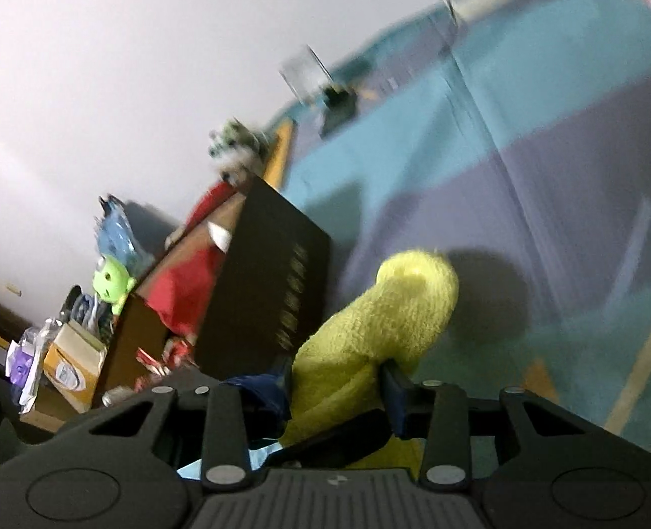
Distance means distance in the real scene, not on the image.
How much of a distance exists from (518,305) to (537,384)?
0.05m

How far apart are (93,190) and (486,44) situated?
0.97 m

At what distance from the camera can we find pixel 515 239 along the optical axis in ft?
0.72

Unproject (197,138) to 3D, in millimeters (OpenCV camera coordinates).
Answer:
(-279, -274, 753)

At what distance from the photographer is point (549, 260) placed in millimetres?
194

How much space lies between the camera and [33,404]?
86.7cm

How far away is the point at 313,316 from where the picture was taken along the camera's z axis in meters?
0.31

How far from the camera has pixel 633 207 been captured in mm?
163

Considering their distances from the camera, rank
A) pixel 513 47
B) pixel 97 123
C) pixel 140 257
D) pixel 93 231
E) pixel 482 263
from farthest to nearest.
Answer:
1. pixel 93 231
2. pixel 140 257
3. pixel 97 123
4. pixel 513 47
5. pixel 482 263

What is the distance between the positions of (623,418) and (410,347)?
110 mm

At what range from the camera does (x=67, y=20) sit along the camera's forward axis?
1.650ft

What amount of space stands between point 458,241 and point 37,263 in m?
1.49

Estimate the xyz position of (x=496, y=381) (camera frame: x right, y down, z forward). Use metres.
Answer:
(0.092, 0.063, 0.181)

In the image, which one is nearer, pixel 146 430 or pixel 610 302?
pixel 146 430

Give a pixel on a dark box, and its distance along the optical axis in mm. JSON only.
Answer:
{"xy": [274, 294], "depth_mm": 287}

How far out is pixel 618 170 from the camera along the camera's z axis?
180 mm

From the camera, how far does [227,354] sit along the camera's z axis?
0.762ft

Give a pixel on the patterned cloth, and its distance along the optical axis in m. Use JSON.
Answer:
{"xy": [565, 159], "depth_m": 0.218}

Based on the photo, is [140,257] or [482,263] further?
[140,257]
